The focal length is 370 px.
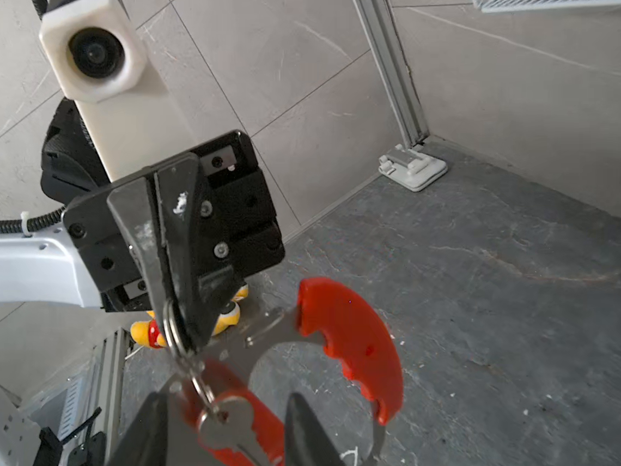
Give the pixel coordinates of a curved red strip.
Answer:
[352,352]

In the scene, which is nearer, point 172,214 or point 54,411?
point 172,214

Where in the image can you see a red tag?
(269,424)

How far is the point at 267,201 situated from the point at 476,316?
0.361 meters

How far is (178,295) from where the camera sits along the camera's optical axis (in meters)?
0.113

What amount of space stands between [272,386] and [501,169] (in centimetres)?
44.2

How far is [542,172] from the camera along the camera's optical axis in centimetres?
58.6

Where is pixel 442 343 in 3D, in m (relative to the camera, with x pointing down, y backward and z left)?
(0.113, -0.469, -0.138)

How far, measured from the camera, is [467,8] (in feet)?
1.675

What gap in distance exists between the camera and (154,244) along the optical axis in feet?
0.412

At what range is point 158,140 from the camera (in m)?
0.166

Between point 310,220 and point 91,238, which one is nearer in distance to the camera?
point 91,238

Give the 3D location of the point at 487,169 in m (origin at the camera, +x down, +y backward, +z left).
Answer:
(-0.093, -0.624, -0.254)

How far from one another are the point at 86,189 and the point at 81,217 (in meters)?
0.086

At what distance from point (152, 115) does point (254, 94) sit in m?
0.515

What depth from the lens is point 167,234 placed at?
0.129 m

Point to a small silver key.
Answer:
(234, 429)

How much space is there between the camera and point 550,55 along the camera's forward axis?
0.462 m

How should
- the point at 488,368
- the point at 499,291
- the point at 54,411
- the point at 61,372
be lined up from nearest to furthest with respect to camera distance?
1. the point at 488,368
2. the point at 499,291
3. the point at 54,411
4. the point at 61,372

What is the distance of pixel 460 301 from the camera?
0.496 metres
